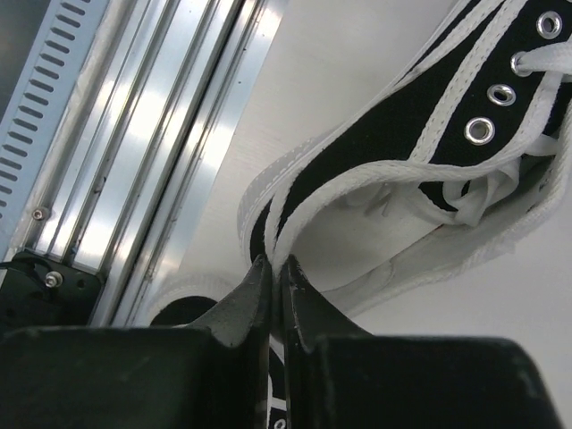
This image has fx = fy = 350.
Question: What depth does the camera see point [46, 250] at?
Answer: Roughly 0.279 m.

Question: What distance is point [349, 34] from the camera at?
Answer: The depth is 0.303 m.

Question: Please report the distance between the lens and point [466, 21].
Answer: Point [466, 21] sits about 0.121 m away.

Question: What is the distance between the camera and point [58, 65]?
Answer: It's 0.273 m away.

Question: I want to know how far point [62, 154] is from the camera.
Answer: Looks like 0.277 m.

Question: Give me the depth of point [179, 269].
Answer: It's roughly 0.295 m from the lens.

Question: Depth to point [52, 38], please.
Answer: Looks like 0.272 m.

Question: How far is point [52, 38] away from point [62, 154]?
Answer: Just about 0.090 m.

